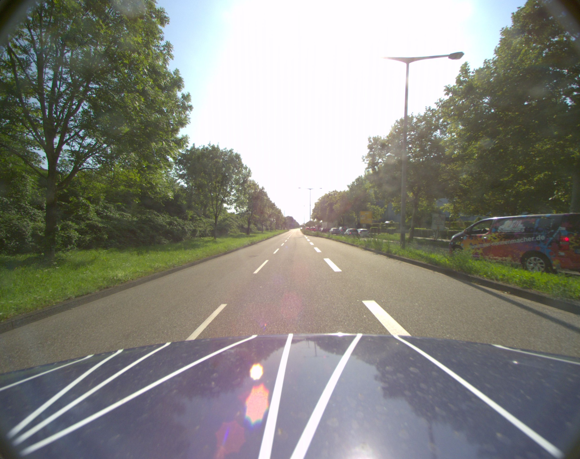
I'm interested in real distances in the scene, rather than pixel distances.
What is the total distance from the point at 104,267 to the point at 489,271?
41.8 ft

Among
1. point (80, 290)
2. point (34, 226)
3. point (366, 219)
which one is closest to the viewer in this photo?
point (80, 290)

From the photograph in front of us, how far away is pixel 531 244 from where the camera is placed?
6.35 metres

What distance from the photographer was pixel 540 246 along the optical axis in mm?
6053

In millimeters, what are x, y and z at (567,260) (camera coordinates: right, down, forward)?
(7697, 796, 5672)

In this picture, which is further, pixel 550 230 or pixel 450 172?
pixel 450 172

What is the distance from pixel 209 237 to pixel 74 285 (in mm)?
20069

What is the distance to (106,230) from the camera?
37.5ft

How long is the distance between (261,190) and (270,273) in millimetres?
30552

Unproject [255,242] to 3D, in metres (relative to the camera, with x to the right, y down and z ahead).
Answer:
(-3.92, 1.14, 22.33)

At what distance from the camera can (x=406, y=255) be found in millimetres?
9000

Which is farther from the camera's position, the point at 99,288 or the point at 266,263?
the point at 266,263

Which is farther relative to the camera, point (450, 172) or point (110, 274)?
point (450, 172)

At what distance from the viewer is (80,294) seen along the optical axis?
4.90 meters

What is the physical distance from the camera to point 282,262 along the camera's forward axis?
10.3 m

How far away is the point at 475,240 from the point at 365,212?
3687 centimetres

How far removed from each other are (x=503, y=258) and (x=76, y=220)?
2081 cm

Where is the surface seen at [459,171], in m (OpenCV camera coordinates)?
(20.57, -7.29, 24.82)

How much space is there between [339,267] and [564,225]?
6396mm

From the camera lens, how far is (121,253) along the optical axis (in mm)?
11241

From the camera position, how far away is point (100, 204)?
565 inches

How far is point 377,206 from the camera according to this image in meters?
47.1

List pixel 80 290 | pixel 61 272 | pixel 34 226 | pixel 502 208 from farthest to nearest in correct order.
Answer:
1. pixel 502 208
2. pixel 34 226
3. pixel 61 272
4. pixel 80 290
